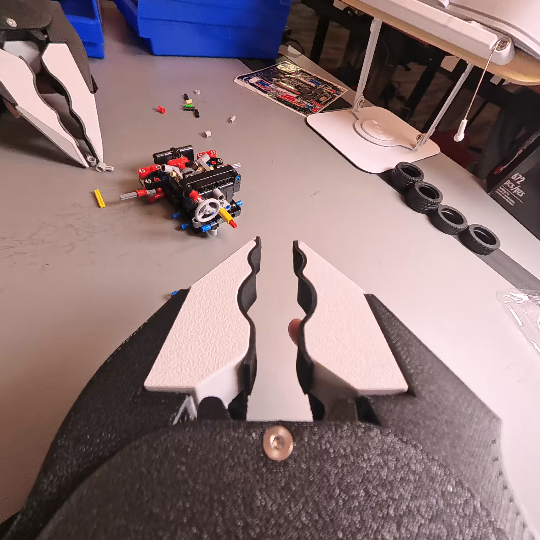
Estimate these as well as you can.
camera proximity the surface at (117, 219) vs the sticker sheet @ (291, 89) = the surface at (117, 219)
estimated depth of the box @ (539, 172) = 338 mm
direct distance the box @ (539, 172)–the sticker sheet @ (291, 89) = 427 mm
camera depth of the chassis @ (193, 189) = 221 mm
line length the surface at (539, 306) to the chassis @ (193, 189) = 384 mm
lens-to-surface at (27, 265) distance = 206 mm
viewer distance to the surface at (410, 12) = 286 mm
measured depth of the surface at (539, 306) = 270 mm
